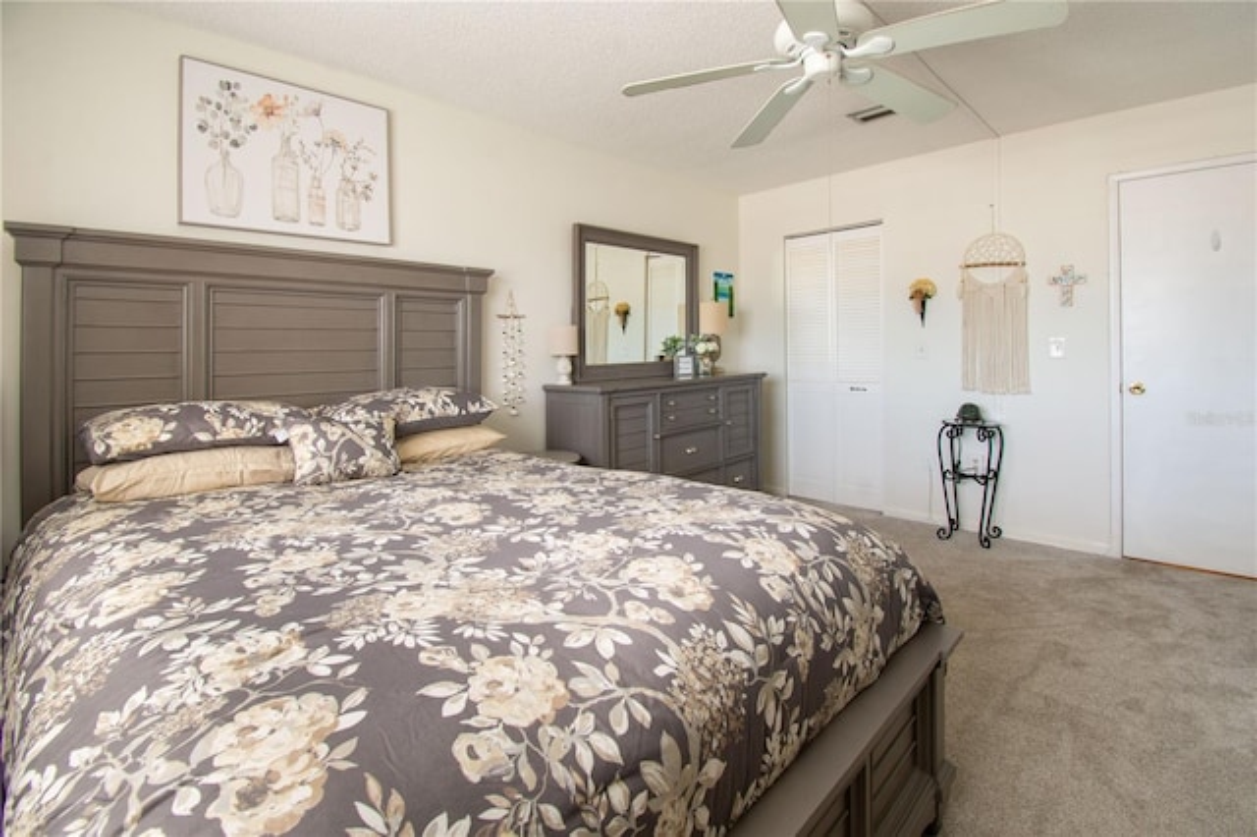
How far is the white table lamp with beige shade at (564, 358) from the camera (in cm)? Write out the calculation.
Endpoints: (564, 324), (564, 385)
True span: about 35.8 cm
Span in pixels = 385 - 324 = 61 px
Focal length: about 640 px
Depth = focal length * true span / span in pixels = 640 * 35.8 / 61 = 375.6 cm
